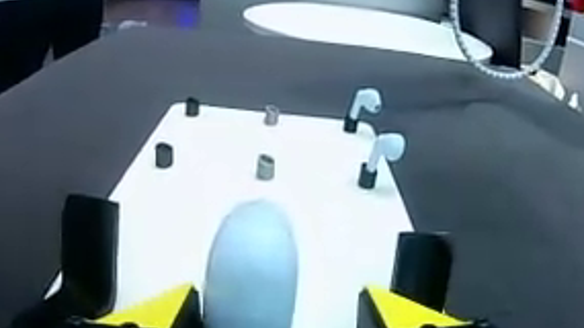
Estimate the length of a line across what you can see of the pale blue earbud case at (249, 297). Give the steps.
Physical span ≈ 2.2 cm
Edge pixels: (201, 297), (296, 297)
Apparent span = 296 - 201 = 95 px
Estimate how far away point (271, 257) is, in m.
0.094
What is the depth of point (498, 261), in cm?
19.2
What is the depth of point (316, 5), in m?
1.367
